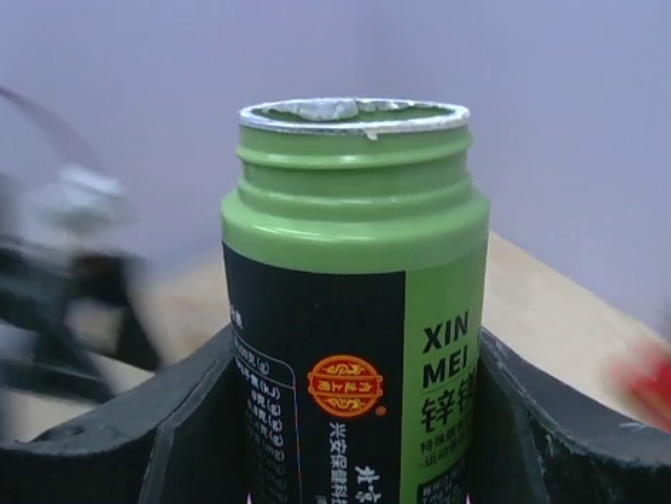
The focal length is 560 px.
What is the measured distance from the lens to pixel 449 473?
0.347 ft

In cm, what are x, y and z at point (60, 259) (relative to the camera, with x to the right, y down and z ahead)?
(-22.1, 0.6, 45.9)

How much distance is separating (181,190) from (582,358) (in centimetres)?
64.2

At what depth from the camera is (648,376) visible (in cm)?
55.0

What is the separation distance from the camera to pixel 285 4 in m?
0.86

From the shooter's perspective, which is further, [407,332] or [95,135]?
[95,135]

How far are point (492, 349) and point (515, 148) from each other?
2.250 feet

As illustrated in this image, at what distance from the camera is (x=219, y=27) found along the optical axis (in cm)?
83.1

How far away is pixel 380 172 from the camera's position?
8.3 centimetres

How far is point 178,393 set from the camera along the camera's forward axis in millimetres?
92

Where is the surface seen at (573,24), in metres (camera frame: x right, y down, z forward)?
(0.253, -0.241, 0.580)

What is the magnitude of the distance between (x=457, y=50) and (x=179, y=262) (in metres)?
0.56

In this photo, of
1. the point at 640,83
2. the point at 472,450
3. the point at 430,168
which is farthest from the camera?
the point at 640,83

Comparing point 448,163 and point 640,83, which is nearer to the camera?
point 448,163

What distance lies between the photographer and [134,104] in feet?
2.71

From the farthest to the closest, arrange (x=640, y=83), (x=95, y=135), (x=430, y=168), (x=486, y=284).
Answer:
(x=95, y=135) > (x=486, y=284) > (x=640, y=83) > (x=430, y=168)

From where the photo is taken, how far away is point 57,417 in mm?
720

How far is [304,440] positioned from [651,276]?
63.7cm

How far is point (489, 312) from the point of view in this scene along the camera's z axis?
0.72 metres

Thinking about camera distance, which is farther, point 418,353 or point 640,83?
point 640,83

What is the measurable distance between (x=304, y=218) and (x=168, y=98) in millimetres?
823

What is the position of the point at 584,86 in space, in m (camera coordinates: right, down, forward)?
(0.273, -0.181, 0.597)

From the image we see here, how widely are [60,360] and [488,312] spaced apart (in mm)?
500
